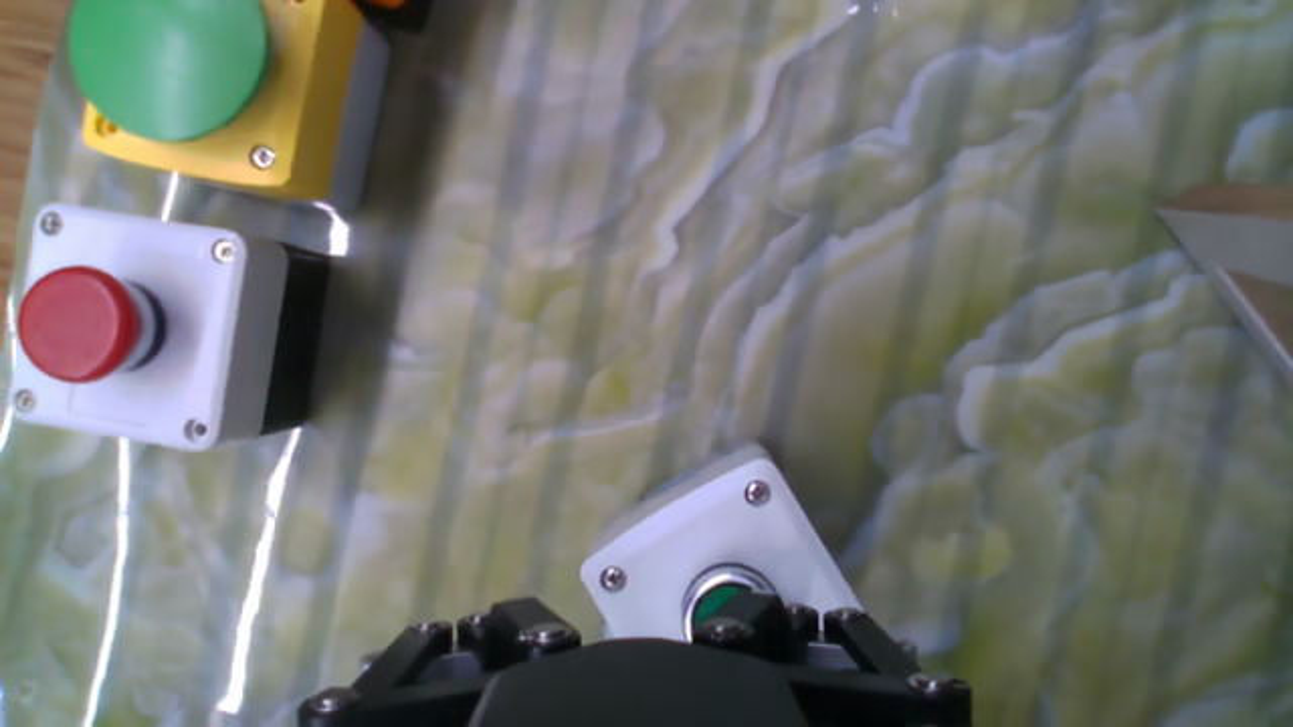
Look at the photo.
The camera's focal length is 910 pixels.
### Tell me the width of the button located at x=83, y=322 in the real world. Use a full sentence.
The estimated width of the button located at x=83, y=322 is 3.4cm.

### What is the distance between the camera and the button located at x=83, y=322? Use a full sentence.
The camera is separated from the button located at x=83, y=322 by 27.0cm.

